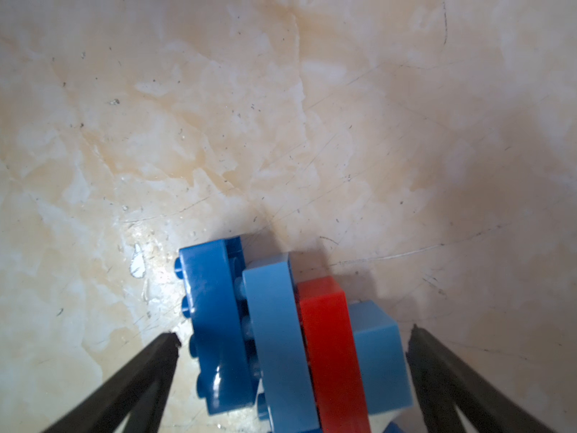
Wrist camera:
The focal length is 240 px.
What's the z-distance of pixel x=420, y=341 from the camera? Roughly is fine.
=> 9 centimeters
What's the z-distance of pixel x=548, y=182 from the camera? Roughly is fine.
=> 13 centimeters
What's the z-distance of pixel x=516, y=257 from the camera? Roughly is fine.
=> 13 centimeters
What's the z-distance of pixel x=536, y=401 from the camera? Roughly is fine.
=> 13 centimeters
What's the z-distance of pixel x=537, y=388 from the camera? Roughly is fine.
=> 13 centimeters
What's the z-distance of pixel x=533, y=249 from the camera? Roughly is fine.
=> 13 centimeters
